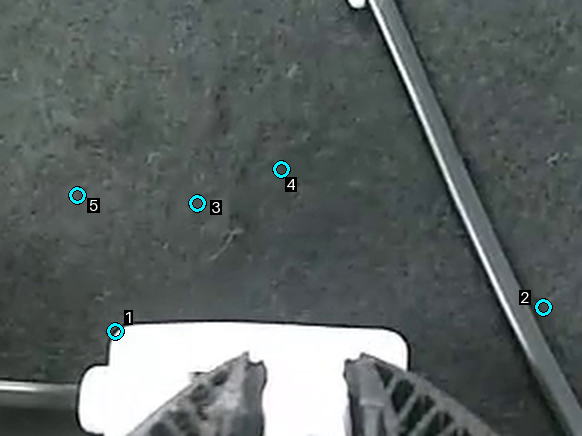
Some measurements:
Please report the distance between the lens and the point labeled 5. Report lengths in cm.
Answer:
Estimated at 18.5 cm.
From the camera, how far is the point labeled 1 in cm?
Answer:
Around 17.9 cm.
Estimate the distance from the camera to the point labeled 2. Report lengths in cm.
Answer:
That's 15.9 cm.
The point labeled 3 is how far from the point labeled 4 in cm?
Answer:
About 1.8 cm.
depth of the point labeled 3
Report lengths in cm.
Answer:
I'd estimate 17.8 cm.
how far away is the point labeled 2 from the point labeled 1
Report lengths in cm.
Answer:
Approximately 8.2 cm.
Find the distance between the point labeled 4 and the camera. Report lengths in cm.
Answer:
Estimated at 17.5 cm.
